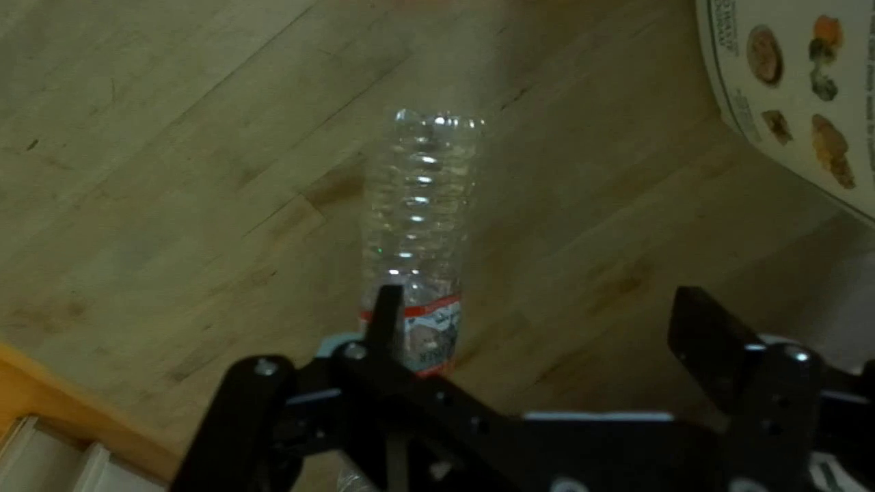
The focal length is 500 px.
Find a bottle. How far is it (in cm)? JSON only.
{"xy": [420, 175], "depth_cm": 29.8}
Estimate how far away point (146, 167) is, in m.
0.27
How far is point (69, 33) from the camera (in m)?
0.23
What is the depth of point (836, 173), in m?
0.22
